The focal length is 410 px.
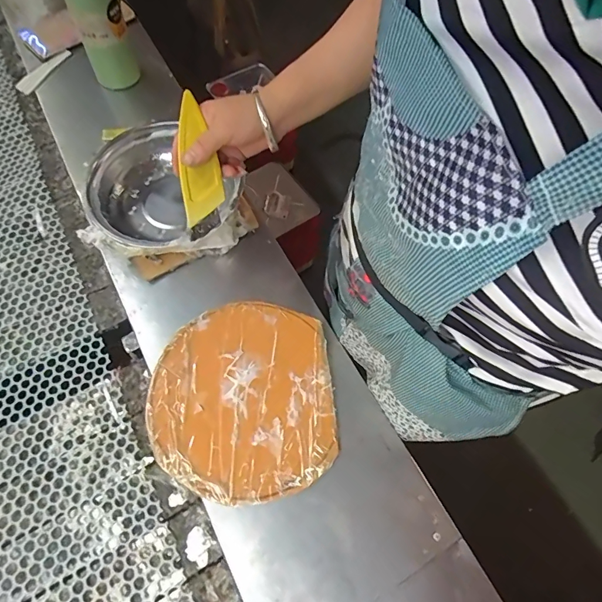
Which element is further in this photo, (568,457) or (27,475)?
(568,457)

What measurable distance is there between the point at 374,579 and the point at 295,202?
96.0 centimetres

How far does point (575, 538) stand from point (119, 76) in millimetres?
1586

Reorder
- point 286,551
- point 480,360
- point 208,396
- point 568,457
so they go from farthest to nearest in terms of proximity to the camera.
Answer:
point 568,457 > point 208,396 > point 286,551 > point 480,360

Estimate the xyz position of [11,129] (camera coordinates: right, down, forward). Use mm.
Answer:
(-531, -314, 723)

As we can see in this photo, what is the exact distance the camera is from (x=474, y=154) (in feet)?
0.697

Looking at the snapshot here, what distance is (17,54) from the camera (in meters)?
0.818

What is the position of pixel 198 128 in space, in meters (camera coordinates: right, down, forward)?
(-0.114, -0.190, 0.442)

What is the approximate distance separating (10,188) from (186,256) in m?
0.350

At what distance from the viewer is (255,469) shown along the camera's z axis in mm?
479

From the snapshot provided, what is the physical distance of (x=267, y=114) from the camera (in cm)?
42.9

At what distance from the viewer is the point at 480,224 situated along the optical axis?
213mm

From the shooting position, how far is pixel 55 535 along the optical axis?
47.0cm

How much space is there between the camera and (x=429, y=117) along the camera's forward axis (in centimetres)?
24.1

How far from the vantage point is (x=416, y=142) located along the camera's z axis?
252 millimetres

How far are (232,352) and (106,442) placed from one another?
19.4 centimetres

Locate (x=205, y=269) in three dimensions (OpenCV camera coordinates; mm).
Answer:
(-150, -49, 633)

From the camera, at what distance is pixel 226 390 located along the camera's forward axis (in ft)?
1.695

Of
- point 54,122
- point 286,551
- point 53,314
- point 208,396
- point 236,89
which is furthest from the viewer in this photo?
point 236,89

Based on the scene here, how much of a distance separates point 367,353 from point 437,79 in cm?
33.7

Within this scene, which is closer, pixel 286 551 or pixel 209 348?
pixel 286 551

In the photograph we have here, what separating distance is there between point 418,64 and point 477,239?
0.116 metres

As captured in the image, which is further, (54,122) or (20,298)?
(54,122)
